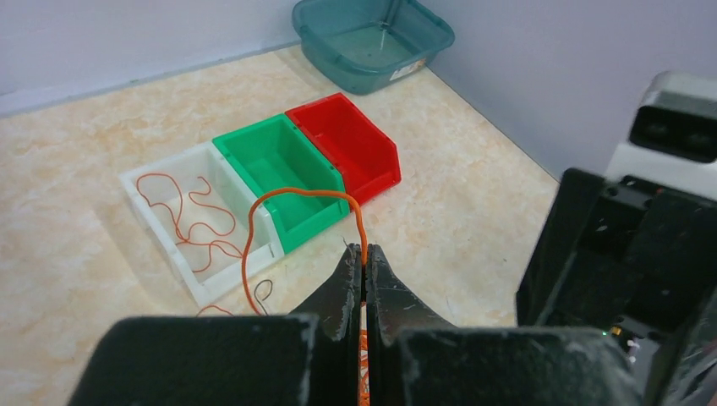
Prompt: Let's figure out how wide the white bin is. No need to be exact. Reply in plain English.
Response: The physical width of the white bin comes out to 12 centimetres.

Prompt: Could you check which is nearer to the camera, the white bin or the white label? Reply in plain English.
Response: Between the white bin and the white label, the lens is nearest to the white bin.

Prompt: How long is the white bin at its longest point? No need to be exact. Reply in plain English.
Response: Tip to tip, the white bin measures about 18 centimetres.

